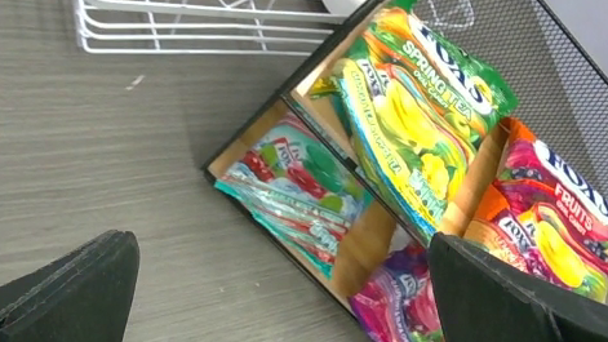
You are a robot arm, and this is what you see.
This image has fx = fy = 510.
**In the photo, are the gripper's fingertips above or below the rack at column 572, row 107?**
In the photo, the gripper's fingertips are below the rack at column 572, row 107.

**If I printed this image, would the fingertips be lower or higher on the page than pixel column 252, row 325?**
The fingertips are higher in the image.

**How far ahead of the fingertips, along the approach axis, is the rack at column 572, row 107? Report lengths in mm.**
It's 220 mm.

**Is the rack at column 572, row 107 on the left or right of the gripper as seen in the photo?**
Right, no doubt.

